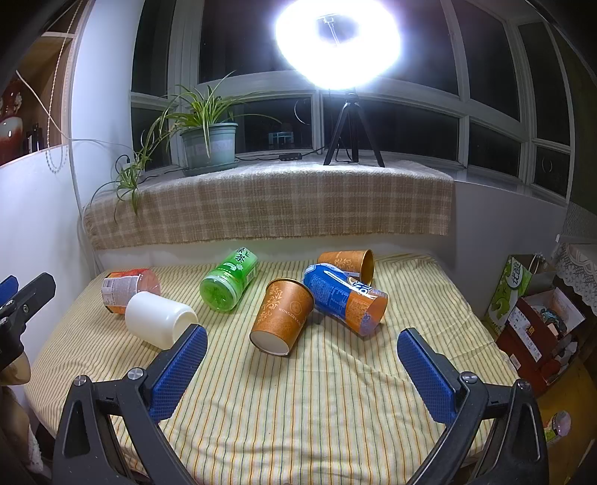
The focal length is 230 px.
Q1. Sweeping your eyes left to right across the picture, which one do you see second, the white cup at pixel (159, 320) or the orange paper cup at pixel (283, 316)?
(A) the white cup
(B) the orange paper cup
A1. (B) the orange paper cup

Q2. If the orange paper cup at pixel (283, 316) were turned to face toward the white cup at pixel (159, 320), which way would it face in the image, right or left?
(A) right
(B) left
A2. (B) left

